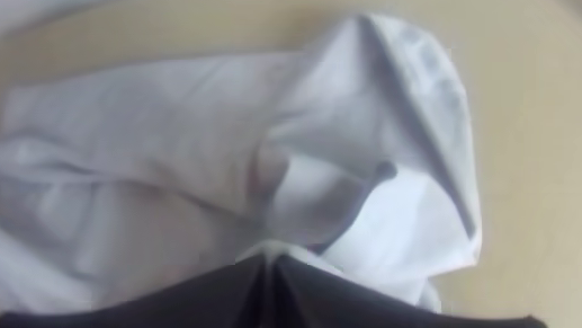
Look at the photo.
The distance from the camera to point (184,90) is 0.339 metres.
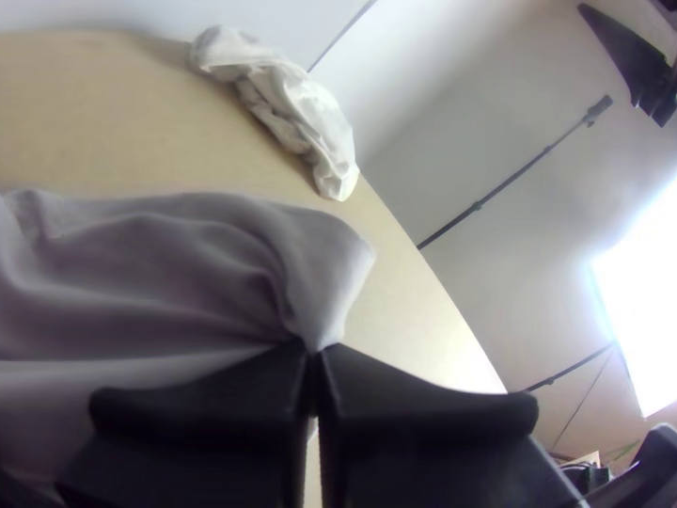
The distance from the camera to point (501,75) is 1.254 metres.
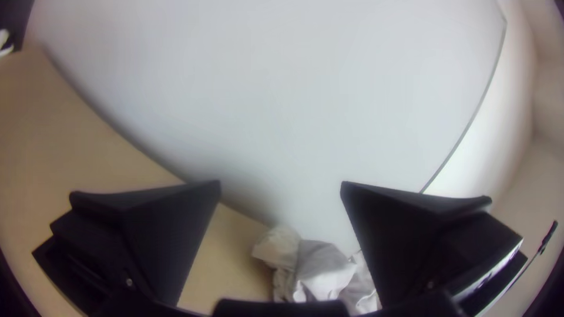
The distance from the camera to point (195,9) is 0.384 metres.
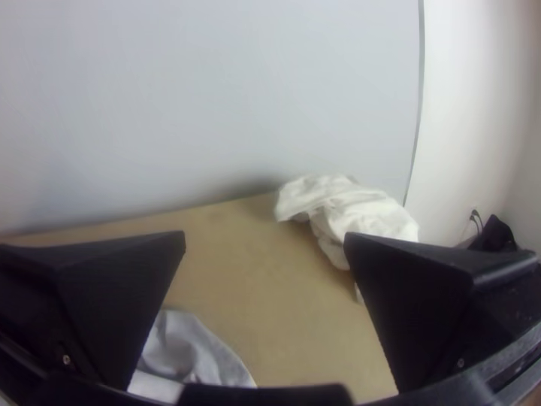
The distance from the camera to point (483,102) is 0.669 metres.
